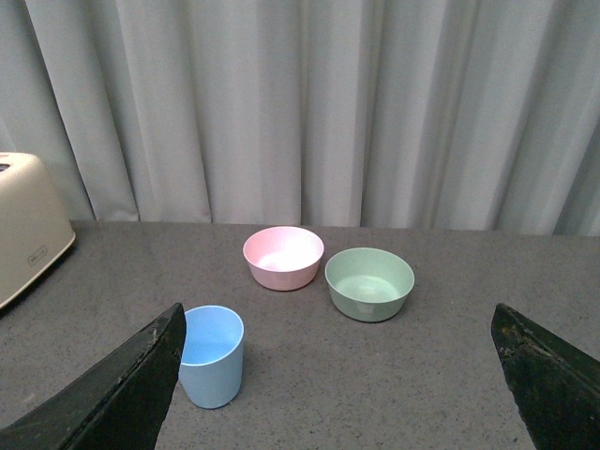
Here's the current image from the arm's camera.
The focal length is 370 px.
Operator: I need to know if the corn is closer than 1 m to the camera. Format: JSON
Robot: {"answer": null}
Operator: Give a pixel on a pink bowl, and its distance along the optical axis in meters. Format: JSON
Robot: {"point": [282, 258], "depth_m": 0.607}
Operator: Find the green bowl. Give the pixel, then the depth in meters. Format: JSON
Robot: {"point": [370, 282], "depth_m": 0.548}
